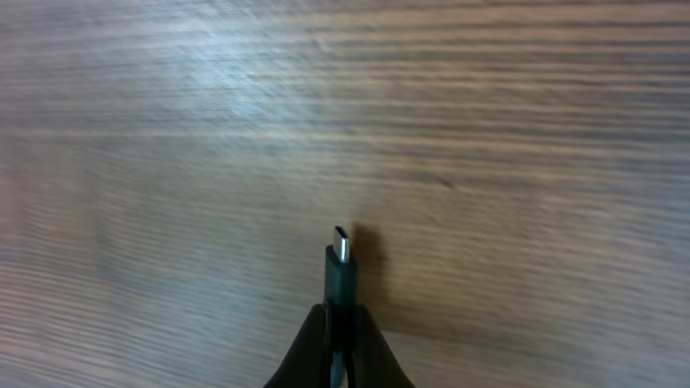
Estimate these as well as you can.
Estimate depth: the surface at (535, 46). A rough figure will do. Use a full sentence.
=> The surface at (535, 46) is at a depth of 0.08 m.
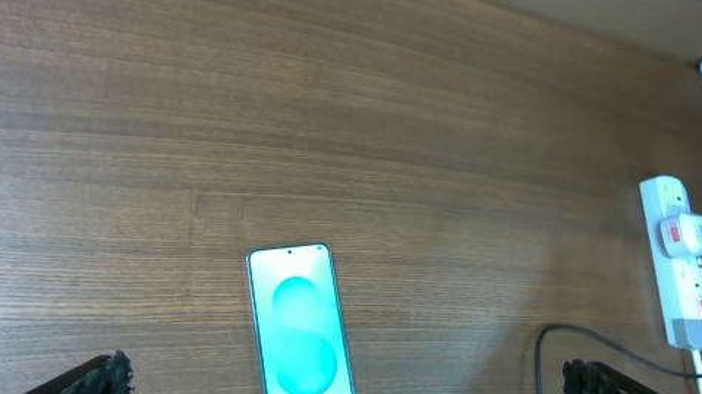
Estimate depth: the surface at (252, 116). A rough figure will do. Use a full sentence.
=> The surface at (252, 116) is at a depth of 0.42 m.
